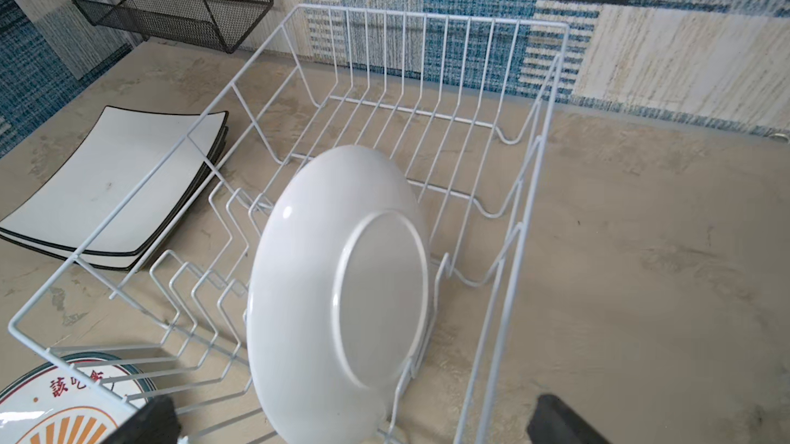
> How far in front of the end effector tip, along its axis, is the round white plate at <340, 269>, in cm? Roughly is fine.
I'd say 12 centimetres.
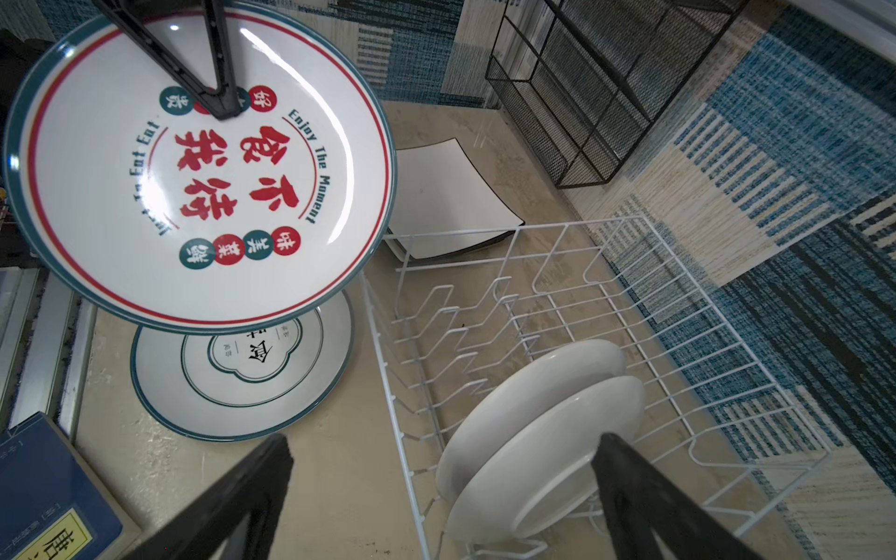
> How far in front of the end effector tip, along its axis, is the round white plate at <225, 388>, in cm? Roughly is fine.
I'd say 17 centimetres.
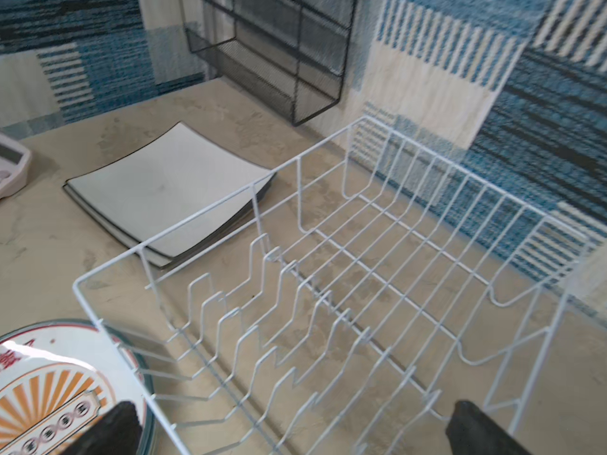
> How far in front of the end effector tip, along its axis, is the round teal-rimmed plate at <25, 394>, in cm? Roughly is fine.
I'd say 15 centimetres.
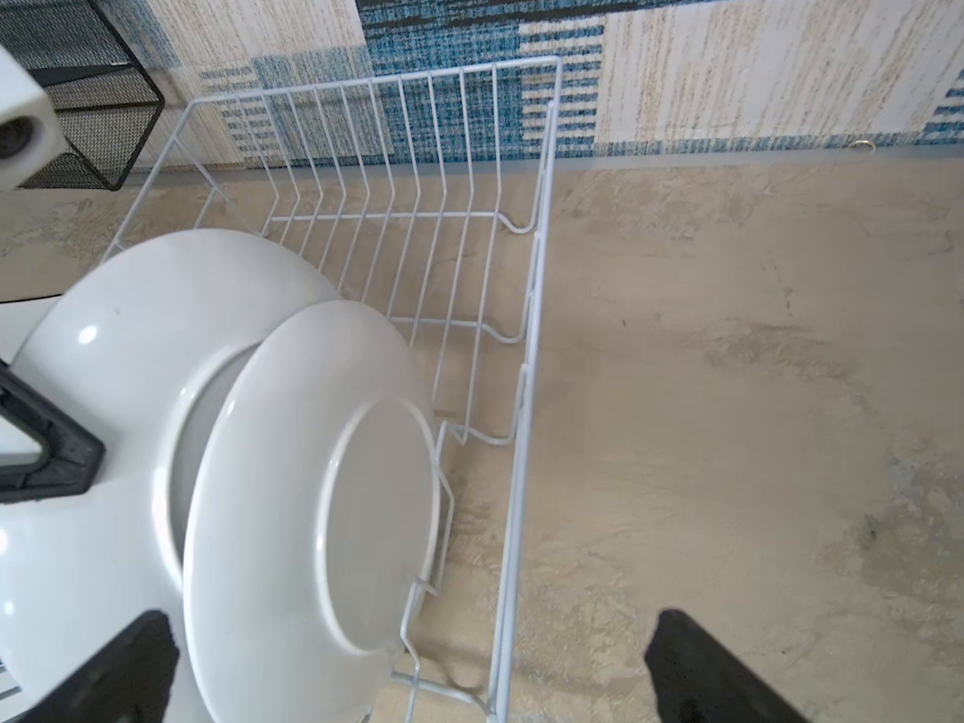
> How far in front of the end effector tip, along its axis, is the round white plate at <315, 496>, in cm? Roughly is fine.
I'd say 9 centimetres.
